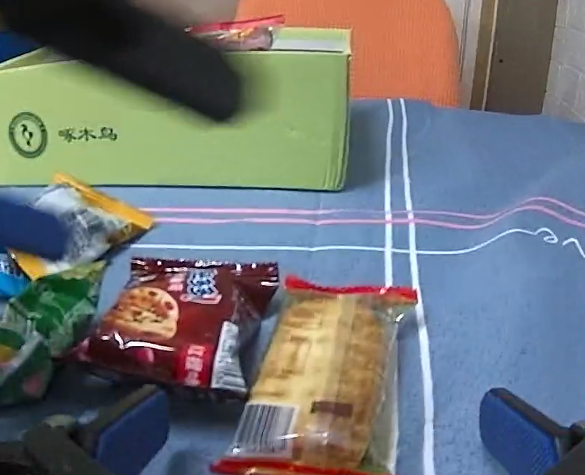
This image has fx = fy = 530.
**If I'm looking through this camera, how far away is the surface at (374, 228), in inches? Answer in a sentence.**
The z-distance from the camera to the surface at (374, 228) is 12.2in.

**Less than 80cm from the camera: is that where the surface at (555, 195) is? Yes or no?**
Yes

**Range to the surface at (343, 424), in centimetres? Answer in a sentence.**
From the lens, the surface at (343, 424) is about 15.1cm away.

